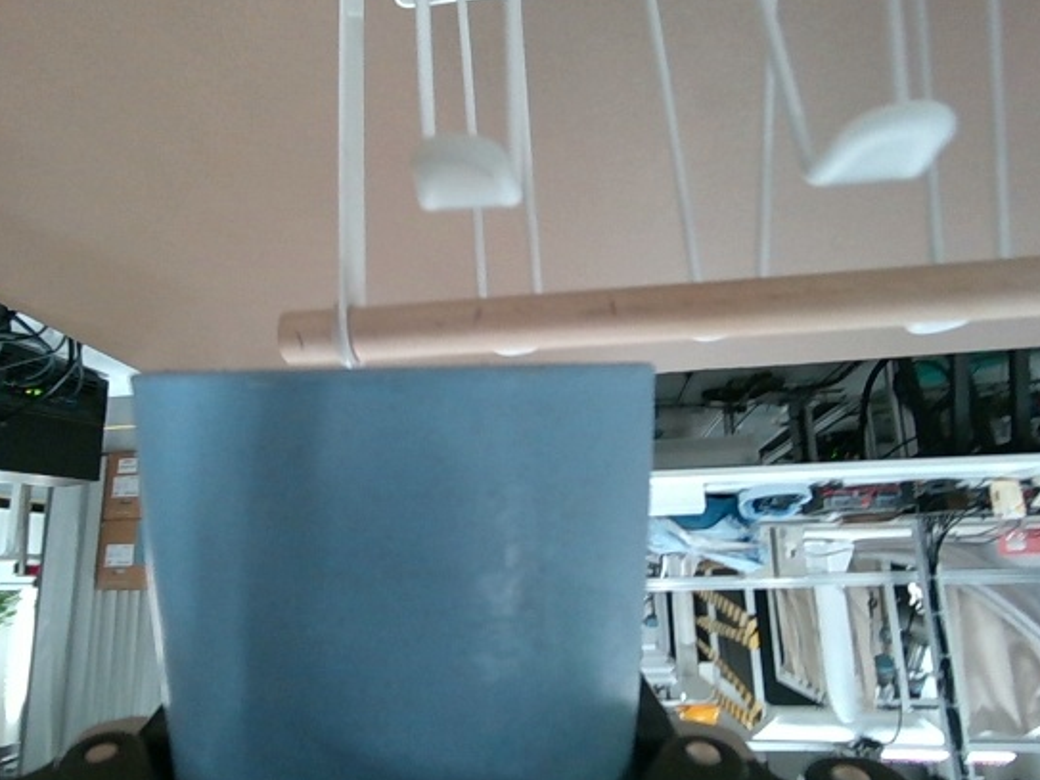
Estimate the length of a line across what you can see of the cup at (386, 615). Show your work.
True size ≈ 6.3 cm
Opposite edges: (159, 615), (638, 615)
Size in the image = 638 - 159 = 479 px
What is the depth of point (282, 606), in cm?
8.6
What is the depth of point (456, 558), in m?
0.085
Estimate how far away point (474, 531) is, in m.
0.085
